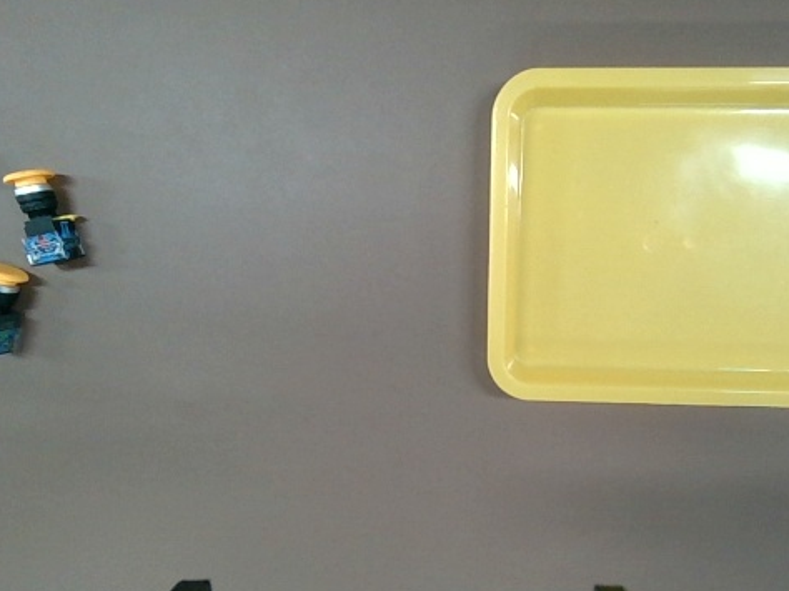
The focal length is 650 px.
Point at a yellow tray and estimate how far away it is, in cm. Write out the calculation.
Pixel: (704, 228)
Opposite edges: (705, 404), (713, 69)
Apparent size = sqrt((713 - 705)**2 + (404 - 69)**2) = 335 px
Actual size ~ 26.5 cm
Distance from the camera = focal length * actual size / apparent size = 650 * 26.5 / 335 = 51.4 cm
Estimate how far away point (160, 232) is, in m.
0.570
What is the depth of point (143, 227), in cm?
57.1
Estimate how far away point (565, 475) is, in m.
0.583
